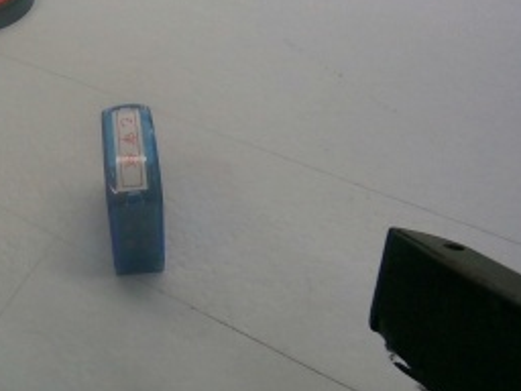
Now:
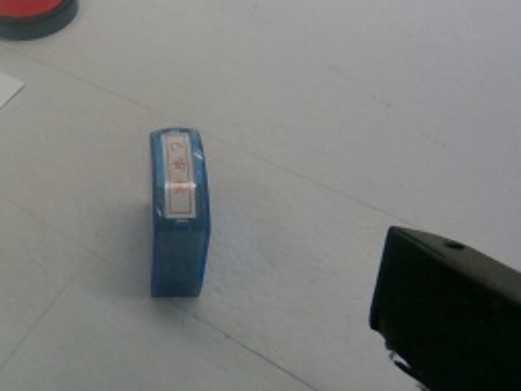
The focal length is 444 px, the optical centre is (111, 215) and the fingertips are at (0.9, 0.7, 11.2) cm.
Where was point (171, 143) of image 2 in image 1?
[122, 119]
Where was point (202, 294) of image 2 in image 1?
[166, 269]
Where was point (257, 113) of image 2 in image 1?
[213, 89]
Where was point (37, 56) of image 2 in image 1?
out of view
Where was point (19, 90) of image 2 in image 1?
out of view
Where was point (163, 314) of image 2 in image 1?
[129, 291]
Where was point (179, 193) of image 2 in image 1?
[130, 166]
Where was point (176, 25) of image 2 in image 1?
[131, 9]
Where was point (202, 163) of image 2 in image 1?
[152, 136]
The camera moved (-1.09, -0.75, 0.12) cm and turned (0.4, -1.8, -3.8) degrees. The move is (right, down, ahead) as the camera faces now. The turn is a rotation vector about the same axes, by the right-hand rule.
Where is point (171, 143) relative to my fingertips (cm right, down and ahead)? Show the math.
Match in image 1: (122, 119)
Lens distortion: small
With the camera's turn undone = (122, 119) rotated by (-0.4, 1.8, 3.8) degrees = (142, 123)
Disparity in x = 142 - 171 = -29 px
Pixels from centre = 142 - 111 = 31 px
Depth = (focal length · move right - pixels from centre · move ahead) / disparity = (444 · (-1.09) - 31 · 0.12) / (-29) = (-483.96 - 3.72) / (-29) = -487.68 / (-29) = 16.8 cm
Right of the camera = (x - centre x) · depth / focal length = (171 - 111) · 16.8 / 444 = 2.3 cm
Down from the camera = (y - centre y) · depth / focal length = (143 - 215) · 16.8 / 444 = -2.7 cm
From the fingertips = (right, down, depth) - fingertips = (2.3, -2.7, 16.8) - (0.9, 0.7, 11.2) = (1.4, -3.4, 5.6) cm
Is that point where the fingertips would close? no
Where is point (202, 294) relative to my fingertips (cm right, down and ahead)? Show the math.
Match in image 1: (166, 269)
Lens distortion: small
With the camera's turn undone = (166, 269) rotated by (-0.4, 1.8, 3.8) degrees = (176, 276)
Disparity in x = 176 - 202 = -26 px
Pixels from centre = 176 - 111 = 65 px
Depth = (focal length · move right - pixels from centre · move ahead) / disparity = (444 · (-1.09) - 65 · 0.12) / (-26) = (-483.96 - 7.8) / (-26) = -491.76 / (-26) = 18.9 cm
Right of the camera = (x - centre x) · depth / focal length = (202 - 111) · 18.9 / 444 = 3.9 cm
Down from the camera = (y - centre y) · depth / focal length = (294 - 215) · 18.9 / 444 = 3.4 cm
From the fingertips = (right, down, depth) - fingertips = (3.9, 3.4, 18.9) - (0.9, 0.7, 11.2) = (3.0, 2.7, 7.7) cm
Is that point where the fingertips would close? no
